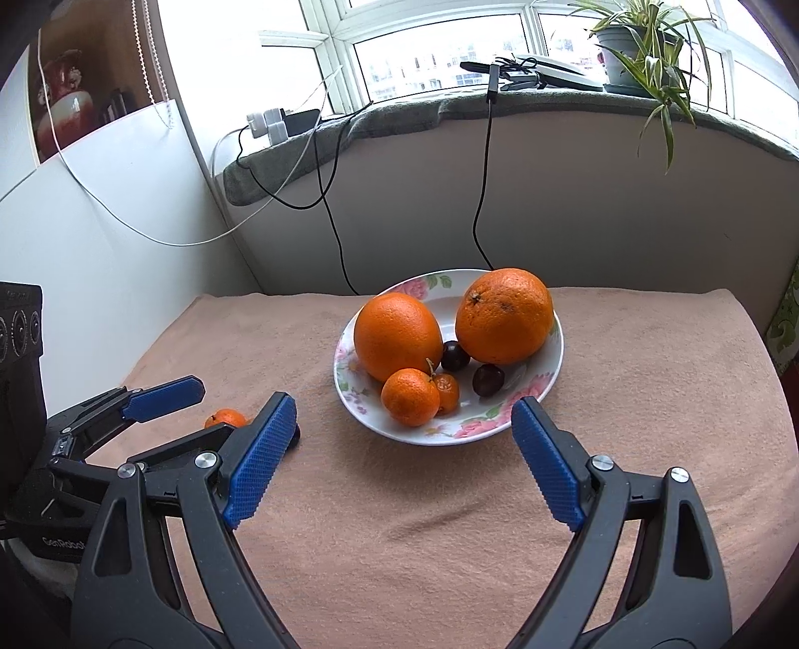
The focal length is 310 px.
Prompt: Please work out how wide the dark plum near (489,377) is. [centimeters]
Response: Something like 2.2 centimeters.

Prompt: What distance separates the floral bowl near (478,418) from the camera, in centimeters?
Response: 18.5 centimeters.

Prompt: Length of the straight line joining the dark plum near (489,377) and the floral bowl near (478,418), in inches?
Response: Roughly 1.2 inches in a straight line.

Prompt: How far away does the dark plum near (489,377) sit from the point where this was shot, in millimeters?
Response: Estimated at 203 millimeters.

